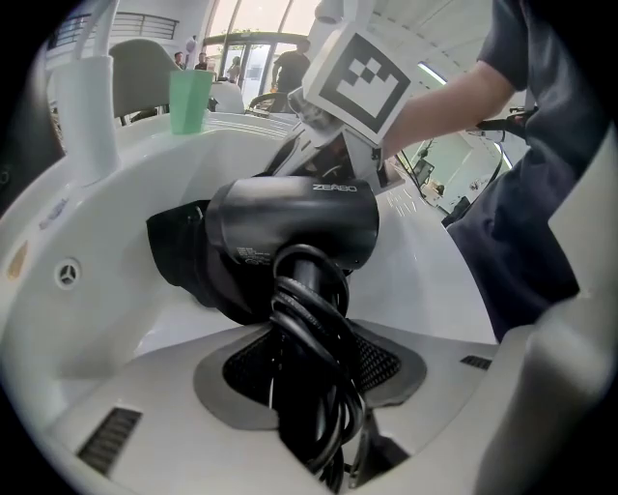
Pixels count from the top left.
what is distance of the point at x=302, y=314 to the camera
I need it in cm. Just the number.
8.3
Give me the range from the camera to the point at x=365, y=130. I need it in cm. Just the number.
8.1
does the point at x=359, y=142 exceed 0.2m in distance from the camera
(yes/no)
no
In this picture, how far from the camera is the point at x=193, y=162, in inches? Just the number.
6.2
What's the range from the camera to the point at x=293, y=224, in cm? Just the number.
10.3
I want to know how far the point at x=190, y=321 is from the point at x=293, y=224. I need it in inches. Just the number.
7.1
